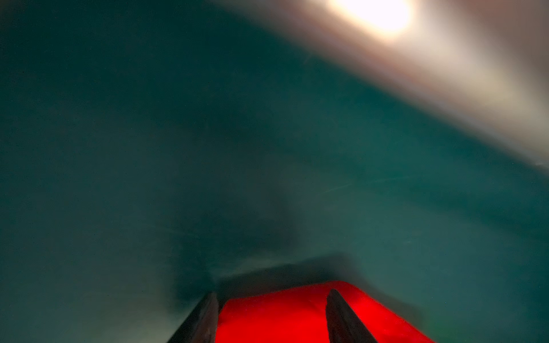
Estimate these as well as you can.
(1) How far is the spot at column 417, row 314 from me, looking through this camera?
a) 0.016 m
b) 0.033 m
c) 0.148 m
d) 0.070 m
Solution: c)
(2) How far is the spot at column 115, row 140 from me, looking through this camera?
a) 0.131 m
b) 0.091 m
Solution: b)
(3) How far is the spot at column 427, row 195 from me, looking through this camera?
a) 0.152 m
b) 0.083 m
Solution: a)
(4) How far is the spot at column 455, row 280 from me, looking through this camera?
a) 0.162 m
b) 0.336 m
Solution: a)
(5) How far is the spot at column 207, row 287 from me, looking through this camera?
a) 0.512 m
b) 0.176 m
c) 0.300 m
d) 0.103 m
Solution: d)
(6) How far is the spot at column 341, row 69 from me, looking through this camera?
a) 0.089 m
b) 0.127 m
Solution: b)
